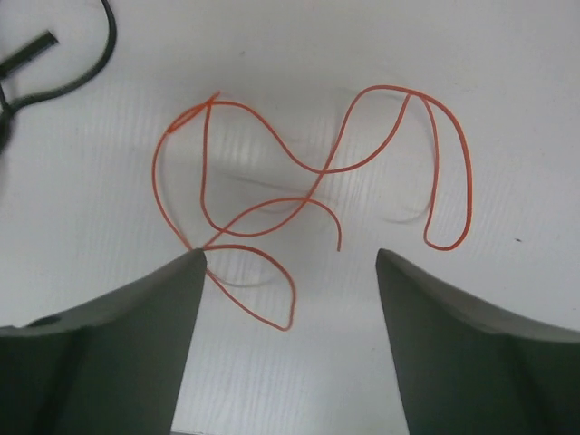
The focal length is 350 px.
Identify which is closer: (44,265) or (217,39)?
(217,39)

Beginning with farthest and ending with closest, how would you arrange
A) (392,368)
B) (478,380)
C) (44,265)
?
1. (392,368)
2. (44,265)
3. (478,380)

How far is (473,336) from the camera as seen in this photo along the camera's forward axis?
0.071 metres

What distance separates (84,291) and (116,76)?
0.445 feet

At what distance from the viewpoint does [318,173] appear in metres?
0.220

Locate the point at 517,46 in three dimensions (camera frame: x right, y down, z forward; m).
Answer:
(0.136, -0.106, 0.211)

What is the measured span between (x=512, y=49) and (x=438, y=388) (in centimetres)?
21.4

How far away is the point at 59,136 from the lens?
0.209 metres

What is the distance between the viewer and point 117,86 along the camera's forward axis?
20.5cm

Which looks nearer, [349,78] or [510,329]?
[510,329]

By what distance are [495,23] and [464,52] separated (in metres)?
0.024

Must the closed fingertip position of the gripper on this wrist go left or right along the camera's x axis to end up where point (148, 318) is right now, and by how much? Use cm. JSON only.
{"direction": "left", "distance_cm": 3.7}

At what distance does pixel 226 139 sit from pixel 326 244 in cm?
9.1

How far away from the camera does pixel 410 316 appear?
10.9 centimetres

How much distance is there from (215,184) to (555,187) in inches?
8.62

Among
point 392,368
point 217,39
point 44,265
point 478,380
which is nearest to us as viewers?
point 478,380

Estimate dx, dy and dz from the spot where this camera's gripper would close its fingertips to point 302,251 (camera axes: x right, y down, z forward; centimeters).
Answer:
(0.9, 0.1, 7.9)

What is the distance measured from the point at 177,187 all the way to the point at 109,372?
15.6cm

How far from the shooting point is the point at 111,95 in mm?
206

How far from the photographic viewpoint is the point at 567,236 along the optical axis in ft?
0.769

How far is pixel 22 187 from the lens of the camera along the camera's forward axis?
0.213m

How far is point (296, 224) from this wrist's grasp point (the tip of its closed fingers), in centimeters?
7.7

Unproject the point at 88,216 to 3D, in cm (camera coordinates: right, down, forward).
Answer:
(-12.6, -0.4, 21.8)

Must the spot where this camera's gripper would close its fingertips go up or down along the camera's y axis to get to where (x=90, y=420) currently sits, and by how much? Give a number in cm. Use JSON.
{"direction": "down", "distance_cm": 2.3}

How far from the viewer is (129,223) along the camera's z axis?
22.0 centimetres

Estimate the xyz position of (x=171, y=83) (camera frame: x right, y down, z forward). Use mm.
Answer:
(-70, -81, 206)
